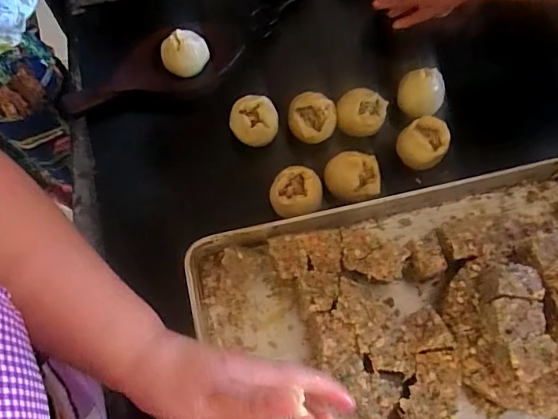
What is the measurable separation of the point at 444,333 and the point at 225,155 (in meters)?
0.46

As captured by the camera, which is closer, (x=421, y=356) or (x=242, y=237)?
(x=421, y=356)

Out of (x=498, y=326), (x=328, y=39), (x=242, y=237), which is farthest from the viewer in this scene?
(x=328, y=39)

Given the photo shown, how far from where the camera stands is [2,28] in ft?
2.19

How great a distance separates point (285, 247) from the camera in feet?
1.97

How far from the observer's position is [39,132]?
83.3 cm

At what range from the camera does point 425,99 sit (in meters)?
0.73

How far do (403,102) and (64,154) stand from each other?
2.269ft

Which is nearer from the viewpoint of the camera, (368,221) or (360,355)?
(360,355)

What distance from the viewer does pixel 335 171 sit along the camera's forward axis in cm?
66.1

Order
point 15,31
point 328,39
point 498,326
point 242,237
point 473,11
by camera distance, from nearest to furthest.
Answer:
point 498,326 < point 242,237 < point 15,31 < point 473,11 < point 328,39

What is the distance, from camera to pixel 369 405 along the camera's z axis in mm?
525

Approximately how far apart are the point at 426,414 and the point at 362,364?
0.09m

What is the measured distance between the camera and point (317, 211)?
651 mm

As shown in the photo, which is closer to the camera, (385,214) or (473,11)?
(385,214)

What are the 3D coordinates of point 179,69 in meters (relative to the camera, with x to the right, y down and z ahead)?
(-0.159, -0.224, 0.745)

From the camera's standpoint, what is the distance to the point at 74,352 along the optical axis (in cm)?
30.0

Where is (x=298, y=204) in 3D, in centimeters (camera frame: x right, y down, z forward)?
(2.7, -0.6, 64.4)

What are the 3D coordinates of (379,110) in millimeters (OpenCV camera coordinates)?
(157, -153, 721)

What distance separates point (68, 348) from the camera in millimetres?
301

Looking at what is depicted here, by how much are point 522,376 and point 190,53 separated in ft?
2.09

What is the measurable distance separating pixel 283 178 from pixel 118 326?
0.39 m

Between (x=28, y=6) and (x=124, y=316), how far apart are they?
63.7cm
